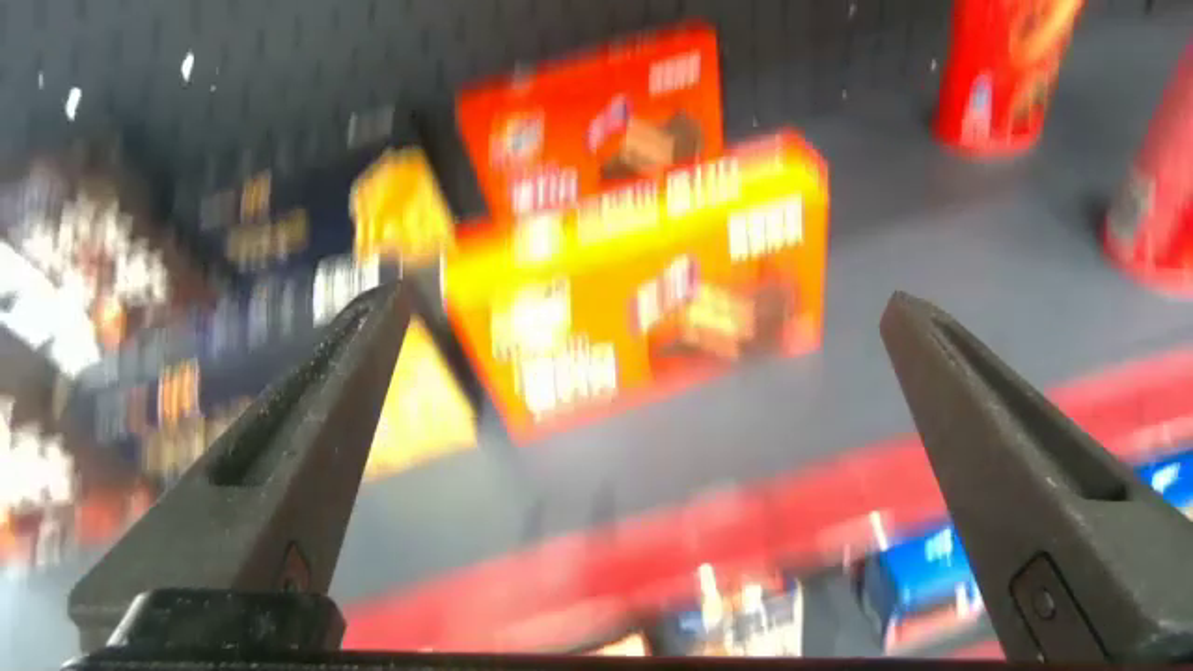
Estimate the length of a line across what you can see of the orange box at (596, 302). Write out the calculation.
Physical size ≈ 17.5 cm
Edge pixels: (464, 344), (827, 232)
Size in the image = √((827 - 464)² + (344 - 232)²) = 380 px
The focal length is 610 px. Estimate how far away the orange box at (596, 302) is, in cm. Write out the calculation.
Distance from the camera = focal length × physical size / size in the image = 610 × 17.5 / 380 = 28.1 cm
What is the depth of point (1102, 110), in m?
0.424
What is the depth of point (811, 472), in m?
0.279
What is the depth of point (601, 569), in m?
0.280
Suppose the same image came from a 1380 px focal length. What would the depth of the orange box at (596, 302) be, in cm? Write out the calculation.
Distance from the camera = focal length × physical size / size in the image = 1380 × 17.5 / 380 = 63.6 cm
